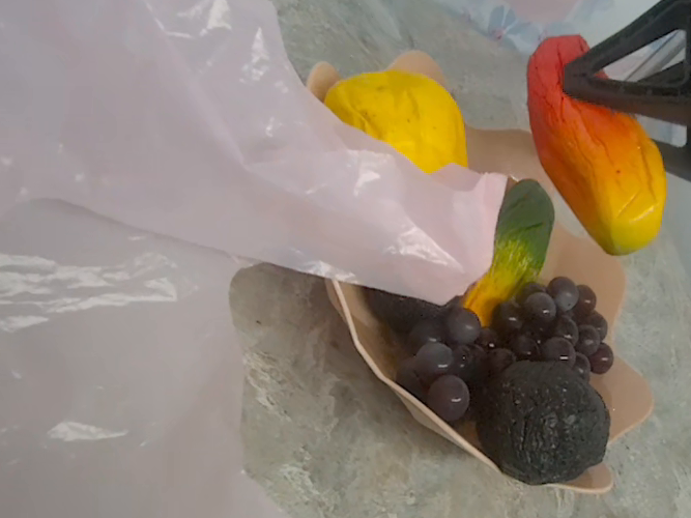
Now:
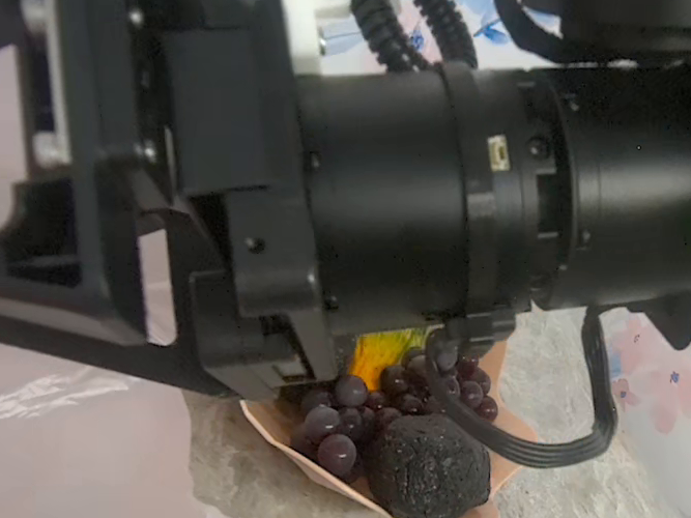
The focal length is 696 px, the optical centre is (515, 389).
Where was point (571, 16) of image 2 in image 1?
moved
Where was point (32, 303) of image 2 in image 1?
moved
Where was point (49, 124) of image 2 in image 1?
moved
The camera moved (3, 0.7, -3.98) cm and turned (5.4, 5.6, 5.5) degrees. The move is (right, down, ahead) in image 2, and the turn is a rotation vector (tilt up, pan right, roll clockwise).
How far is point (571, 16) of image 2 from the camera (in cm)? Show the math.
In image 1: it moved, so can't triangulate
Depth by eye ≈ 14.7 cm
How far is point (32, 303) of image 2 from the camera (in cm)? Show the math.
In image 1: it moved, so can't triangulate
Depth by eye ≈ 11.0 cm
